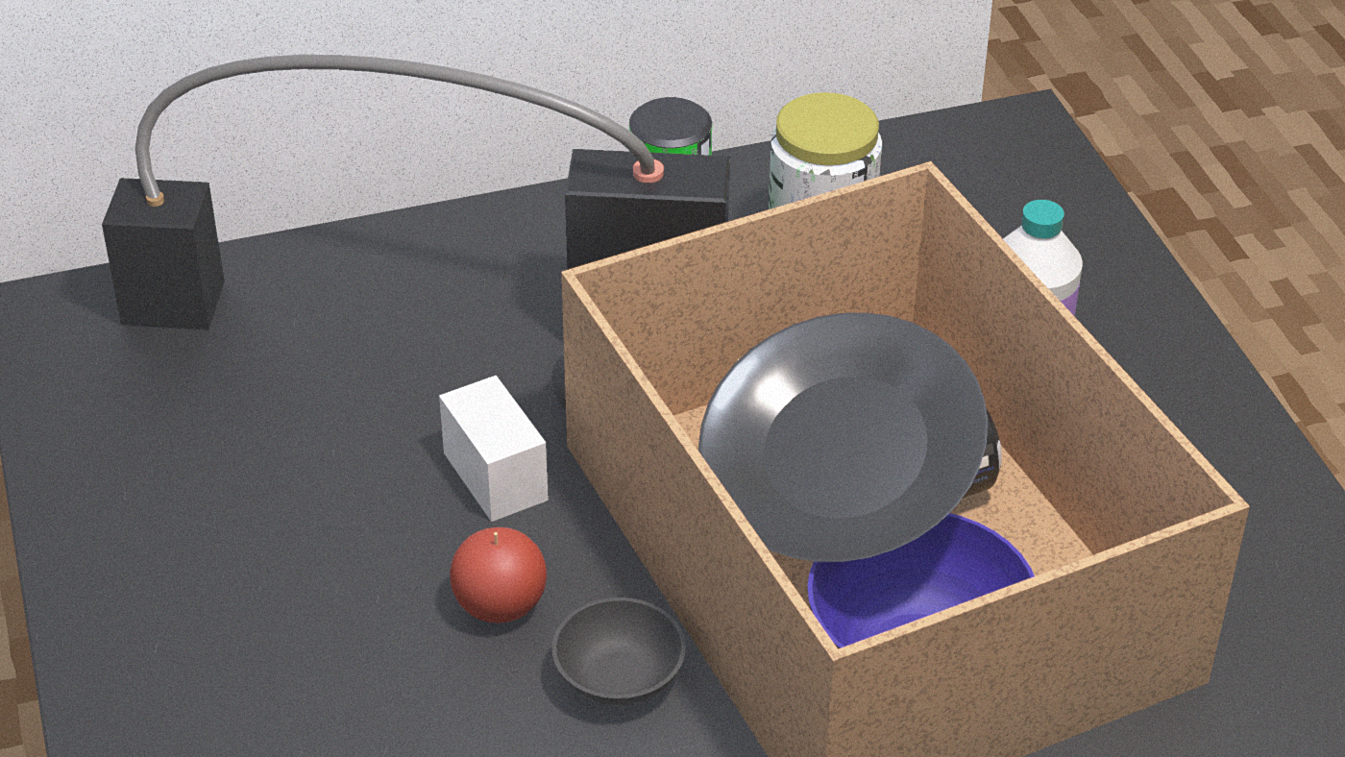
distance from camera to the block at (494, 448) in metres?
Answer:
1.74m
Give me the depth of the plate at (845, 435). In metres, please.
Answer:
1.70m
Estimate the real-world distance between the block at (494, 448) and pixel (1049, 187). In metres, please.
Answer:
0.59m
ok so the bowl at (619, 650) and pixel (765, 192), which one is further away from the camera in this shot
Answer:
pixel (765, 192)
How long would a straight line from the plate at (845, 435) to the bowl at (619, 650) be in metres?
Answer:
0.22m
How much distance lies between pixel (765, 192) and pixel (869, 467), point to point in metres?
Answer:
0.44m
